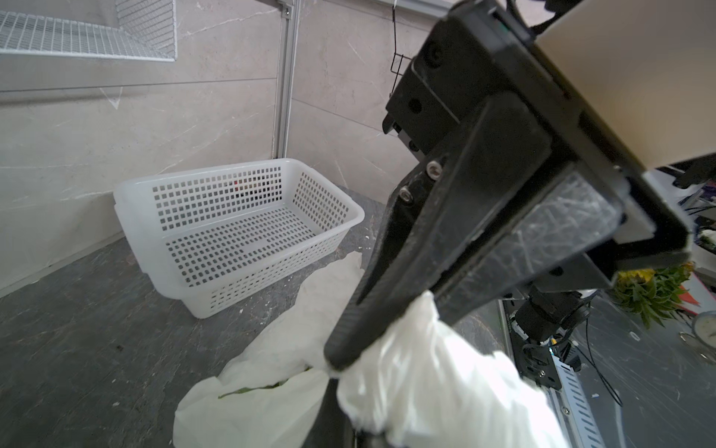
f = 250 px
Pixel (369, 56) and pixel (75, 193): which of them is farther from the lens?
1: pixel (369, 56) 2: pixel (75, 193)
1
Pixel (609, 296) and pixel (207, 276): which of them is farther from the lens?
1: pixel (609, 296) 2: pixel (207, 276)
1
Pixel (352, 26) and pixel (328, 187): which of them is farther from the lens?
1: pixel (352, 26) 2: pixel (328, 187)
1
Find the distance between pixel (609, 296) and pixel (75, 193).
1: 172 centimeters 2: 84 centimeters 3: 120 centimeters
3
Estimate how far from the lens pixel (266, 289) is.
1: 341 centimeters 2: 86 centimeters 3: 43 centimeters 4: 172 centimeters
3
